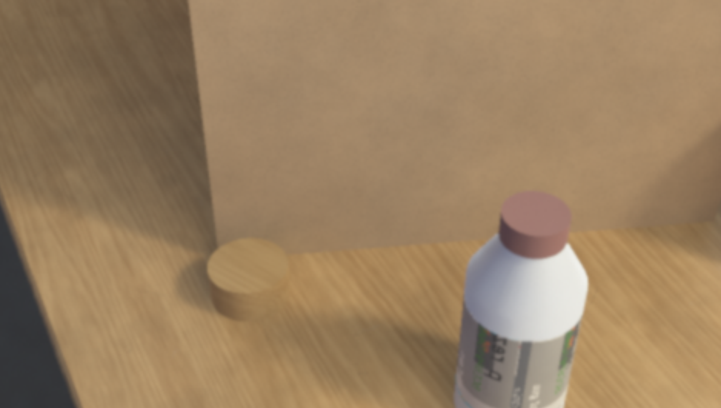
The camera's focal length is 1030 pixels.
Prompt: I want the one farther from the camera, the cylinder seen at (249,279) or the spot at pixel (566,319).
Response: cylinder seen at (249,279)

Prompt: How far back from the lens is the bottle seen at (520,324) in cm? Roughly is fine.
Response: 44

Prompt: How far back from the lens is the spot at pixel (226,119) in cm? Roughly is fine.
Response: 54

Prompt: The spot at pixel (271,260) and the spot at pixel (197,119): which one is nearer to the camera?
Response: spot at pixel (271,260)

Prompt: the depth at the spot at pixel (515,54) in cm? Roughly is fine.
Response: 53

